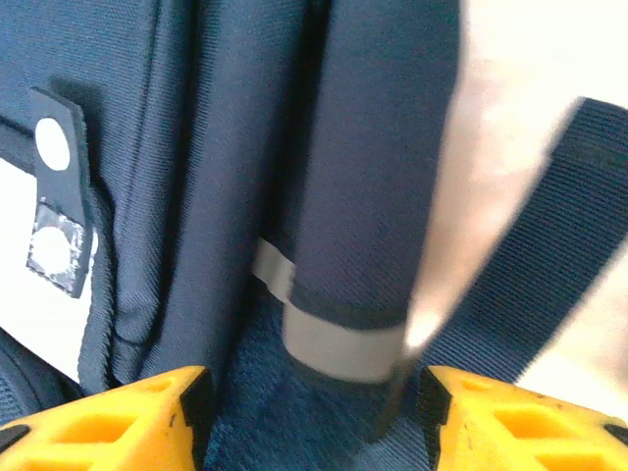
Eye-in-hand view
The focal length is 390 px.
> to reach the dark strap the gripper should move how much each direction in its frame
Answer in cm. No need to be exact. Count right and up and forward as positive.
[6, 3, 2]
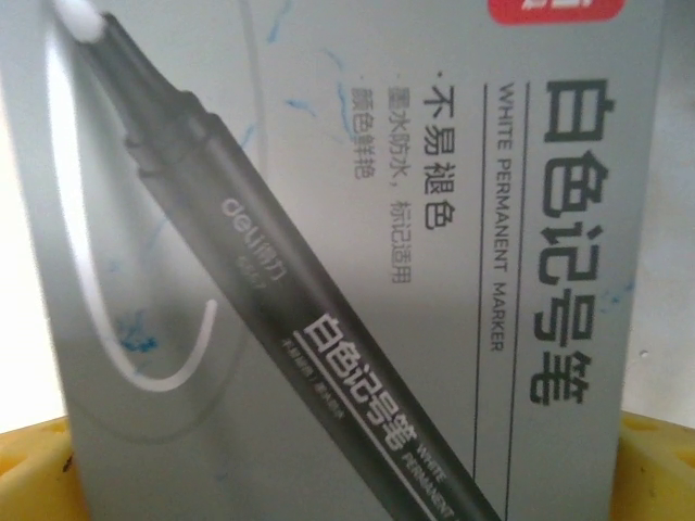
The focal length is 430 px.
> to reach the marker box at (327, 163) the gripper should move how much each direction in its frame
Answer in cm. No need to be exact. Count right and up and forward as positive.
[0, 6, -1]
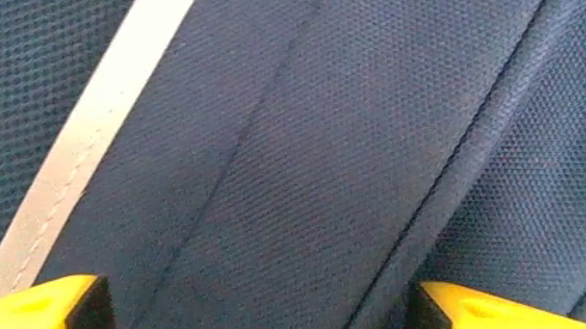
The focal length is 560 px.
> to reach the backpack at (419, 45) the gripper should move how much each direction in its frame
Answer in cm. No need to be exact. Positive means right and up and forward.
[3, 4, 2]
